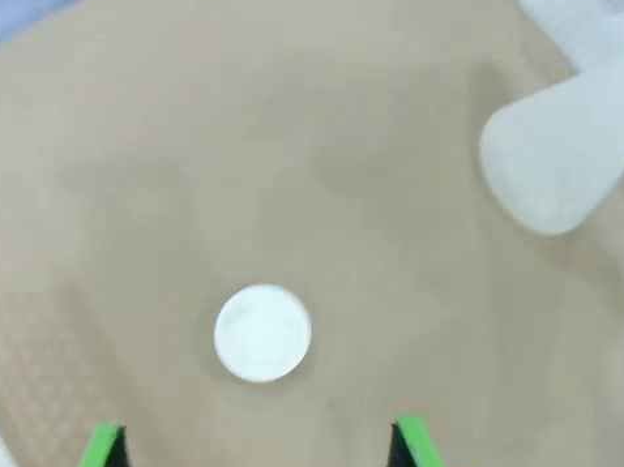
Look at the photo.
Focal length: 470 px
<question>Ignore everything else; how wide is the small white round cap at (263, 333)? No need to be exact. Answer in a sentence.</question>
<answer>The physical width of the small white round cap at (263, 333) comes out to 5 cm.</answer>
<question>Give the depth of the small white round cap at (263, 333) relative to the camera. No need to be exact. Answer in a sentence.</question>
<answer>Looking through the camera, the small white round cap at (263, 333) is about 26 cm away.</answer>
